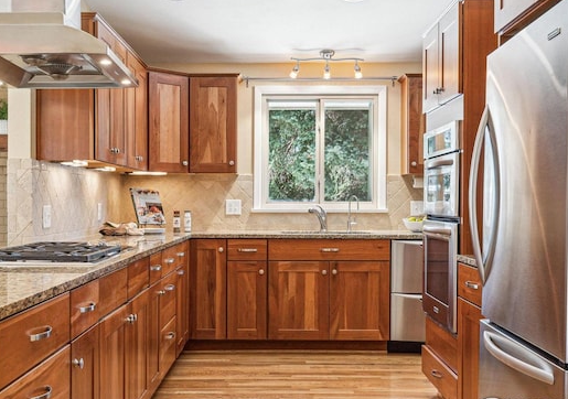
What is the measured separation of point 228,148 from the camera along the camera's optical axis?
4.21m

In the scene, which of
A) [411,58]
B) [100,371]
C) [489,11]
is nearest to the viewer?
[100,371]

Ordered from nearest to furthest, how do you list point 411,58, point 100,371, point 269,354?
point 100,371, point 269,354, point 411,58

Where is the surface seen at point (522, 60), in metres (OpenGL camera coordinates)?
(0.78, 0.46, -1.69)

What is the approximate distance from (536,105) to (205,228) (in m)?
3.30

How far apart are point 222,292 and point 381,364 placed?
130cm

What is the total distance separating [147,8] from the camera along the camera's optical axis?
3.32m

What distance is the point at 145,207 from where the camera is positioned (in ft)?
12.6

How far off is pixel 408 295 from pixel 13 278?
3.02 metres

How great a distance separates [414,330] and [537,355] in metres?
2.38

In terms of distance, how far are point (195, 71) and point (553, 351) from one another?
3.82 metres

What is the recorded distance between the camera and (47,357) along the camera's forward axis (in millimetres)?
1303

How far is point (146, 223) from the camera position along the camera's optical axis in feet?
12.3

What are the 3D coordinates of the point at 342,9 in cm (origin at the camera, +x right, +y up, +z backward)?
(39, 128, -341)

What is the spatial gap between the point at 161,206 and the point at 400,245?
195cm

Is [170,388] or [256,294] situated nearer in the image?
[170,388]

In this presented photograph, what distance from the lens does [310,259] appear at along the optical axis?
385 cm

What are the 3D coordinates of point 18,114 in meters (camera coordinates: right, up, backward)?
(-1.48, 0.48, -2.70)

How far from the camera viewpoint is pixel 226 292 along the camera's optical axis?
12.6 ft

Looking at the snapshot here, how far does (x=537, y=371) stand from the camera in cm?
151

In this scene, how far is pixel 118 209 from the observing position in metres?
4.37

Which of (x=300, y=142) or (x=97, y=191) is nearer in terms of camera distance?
(x=97, y=191)

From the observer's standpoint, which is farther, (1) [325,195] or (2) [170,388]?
(1) [325,195]
